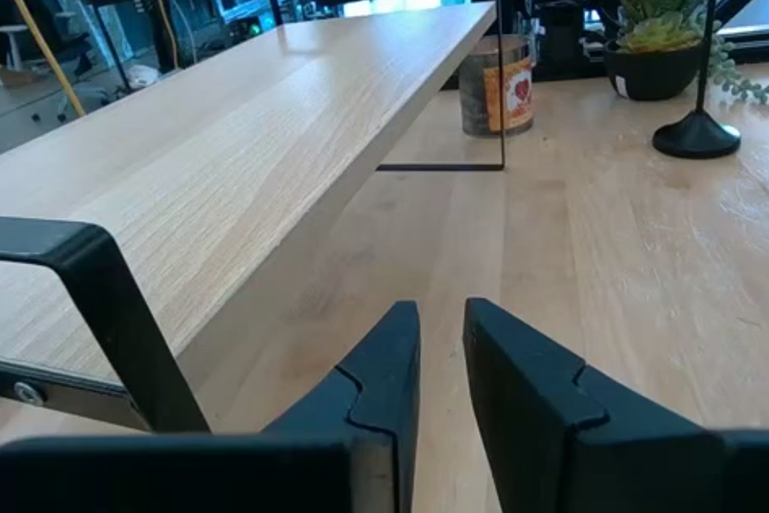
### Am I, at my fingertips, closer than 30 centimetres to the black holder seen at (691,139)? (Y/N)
N

